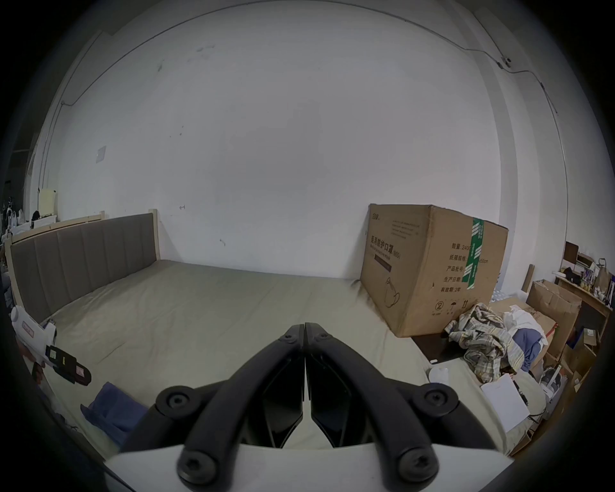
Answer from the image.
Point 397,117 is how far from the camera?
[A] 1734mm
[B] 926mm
B
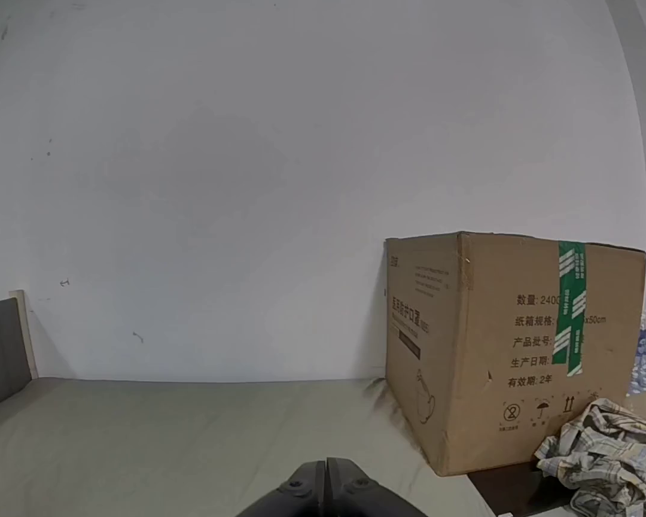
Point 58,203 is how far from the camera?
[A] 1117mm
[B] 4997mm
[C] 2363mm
A
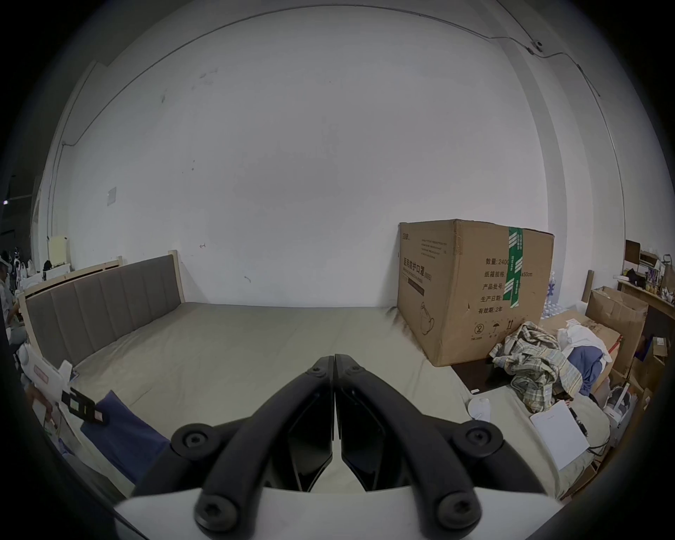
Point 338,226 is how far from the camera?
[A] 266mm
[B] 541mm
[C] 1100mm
C
